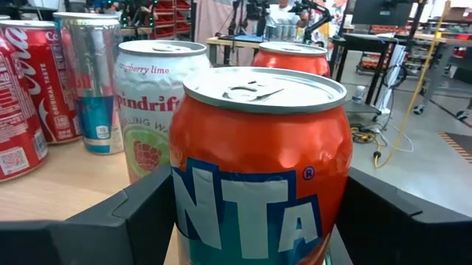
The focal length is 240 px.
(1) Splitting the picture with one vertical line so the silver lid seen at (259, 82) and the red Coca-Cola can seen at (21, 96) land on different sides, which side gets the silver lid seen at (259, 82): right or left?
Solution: right
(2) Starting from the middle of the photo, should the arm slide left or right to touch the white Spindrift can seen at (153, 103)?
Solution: left
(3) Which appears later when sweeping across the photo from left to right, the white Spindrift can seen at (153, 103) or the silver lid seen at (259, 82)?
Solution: the silver lid
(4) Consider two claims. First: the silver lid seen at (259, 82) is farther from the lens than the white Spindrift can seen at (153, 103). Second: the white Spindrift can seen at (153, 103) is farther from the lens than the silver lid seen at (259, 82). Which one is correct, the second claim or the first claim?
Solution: the second claim
